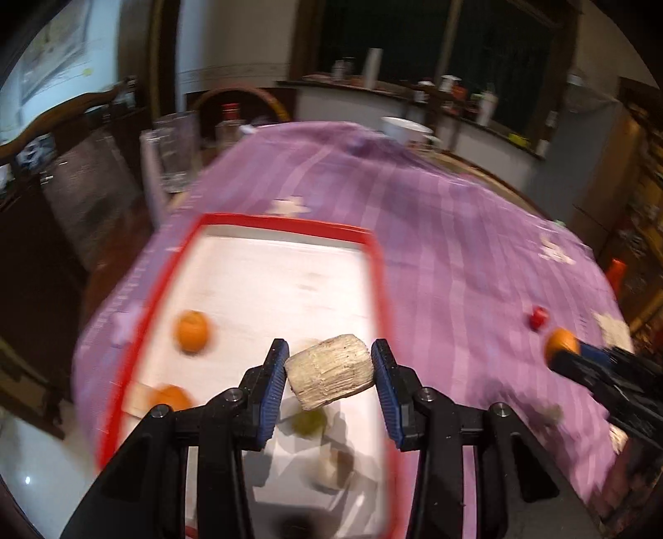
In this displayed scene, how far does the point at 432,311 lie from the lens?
25.8cm

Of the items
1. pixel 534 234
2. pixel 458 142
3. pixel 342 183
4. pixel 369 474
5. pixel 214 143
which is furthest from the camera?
pixel 458 142

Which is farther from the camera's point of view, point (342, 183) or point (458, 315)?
point (342, 183)

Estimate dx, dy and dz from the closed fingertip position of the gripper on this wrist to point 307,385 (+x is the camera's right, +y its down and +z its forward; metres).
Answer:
(-0.009, 0.010, -0.030)

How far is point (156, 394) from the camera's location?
133 mm

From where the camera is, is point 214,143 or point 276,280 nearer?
point 276,280

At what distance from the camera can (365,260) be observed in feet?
0.939

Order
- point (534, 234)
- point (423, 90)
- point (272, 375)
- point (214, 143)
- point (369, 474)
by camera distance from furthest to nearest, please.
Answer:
point (423, 90), point (214, 143), point (534, 234), point (369, 474), point (272, 375)

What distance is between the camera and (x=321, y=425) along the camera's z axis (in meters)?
0.161

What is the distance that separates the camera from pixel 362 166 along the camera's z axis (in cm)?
45.9

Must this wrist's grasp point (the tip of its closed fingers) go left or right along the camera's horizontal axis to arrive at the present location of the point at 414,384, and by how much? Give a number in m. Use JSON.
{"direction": "right", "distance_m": 0.029}

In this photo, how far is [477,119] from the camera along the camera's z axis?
4.048ft

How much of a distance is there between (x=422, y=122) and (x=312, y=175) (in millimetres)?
1281

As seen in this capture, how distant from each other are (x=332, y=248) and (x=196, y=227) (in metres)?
0.164

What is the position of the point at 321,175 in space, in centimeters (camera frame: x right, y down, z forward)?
(-1.4, -16.8, 39.0)

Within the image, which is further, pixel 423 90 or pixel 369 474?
pixel 423 90

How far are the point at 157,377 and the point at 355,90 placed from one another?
5.400ft

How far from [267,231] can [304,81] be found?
56.73 inches

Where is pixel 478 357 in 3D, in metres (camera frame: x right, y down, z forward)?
(0.154, 0.081, 0.224)

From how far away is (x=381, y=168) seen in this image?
486 mm

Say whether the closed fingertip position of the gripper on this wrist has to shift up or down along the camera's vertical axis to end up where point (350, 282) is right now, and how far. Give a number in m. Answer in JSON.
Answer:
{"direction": "up", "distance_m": 0.031}

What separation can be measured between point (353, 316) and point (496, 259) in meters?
0.268

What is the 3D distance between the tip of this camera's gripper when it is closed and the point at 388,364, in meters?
0.044

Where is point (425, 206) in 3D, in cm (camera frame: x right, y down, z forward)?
(16.6, -12.7, 41.3)

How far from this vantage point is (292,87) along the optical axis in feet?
4.017

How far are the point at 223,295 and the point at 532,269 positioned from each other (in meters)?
0.479

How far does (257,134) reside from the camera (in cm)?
39.7
